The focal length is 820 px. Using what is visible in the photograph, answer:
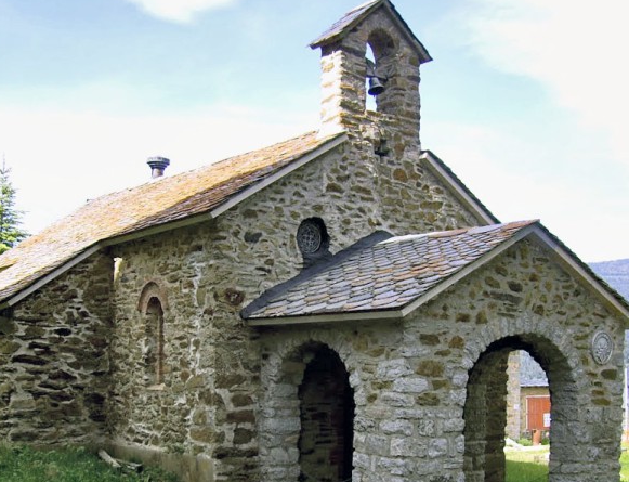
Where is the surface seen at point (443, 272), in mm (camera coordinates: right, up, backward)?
(1611, -392, -10164)

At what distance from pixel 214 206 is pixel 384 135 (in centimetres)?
396

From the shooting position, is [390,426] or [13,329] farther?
[13,329]

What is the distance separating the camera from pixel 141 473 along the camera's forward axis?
43.6 ft

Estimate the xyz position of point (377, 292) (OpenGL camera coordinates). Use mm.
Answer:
(808, -668, -10490)

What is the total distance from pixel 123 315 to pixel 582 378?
317 inches

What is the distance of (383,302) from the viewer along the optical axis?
9.99m

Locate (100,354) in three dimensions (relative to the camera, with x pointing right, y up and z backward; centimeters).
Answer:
(-397, -211, -1531)

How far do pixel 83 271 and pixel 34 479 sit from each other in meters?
4.56

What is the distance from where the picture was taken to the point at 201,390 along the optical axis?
1247cm

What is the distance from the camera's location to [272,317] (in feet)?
38.3

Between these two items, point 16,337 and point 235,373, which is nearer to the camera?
point 235,373

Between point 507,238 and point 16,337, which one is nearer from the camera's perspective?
point 507,238

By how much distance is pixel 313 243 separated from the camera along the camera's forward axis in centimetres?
1349

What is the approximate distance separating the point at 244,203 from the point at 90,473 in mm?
4825

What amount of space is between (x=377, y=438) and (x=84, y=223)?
11.8 metres

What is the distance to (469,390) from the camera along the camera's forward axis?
14.5 meters

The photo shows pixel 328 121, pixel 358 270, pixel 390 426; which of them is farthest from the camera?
pixel 328 121

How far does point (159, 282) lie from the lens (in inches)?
544

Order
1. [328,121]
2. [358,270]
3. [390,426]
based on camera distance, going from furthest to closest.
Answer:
[328,121]
[358,270]
[390,426]

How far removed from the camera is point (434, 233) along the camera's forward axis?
12508mm

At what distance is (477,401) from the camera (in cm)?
1453

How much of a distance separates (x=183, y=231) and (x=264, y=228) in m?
1.38
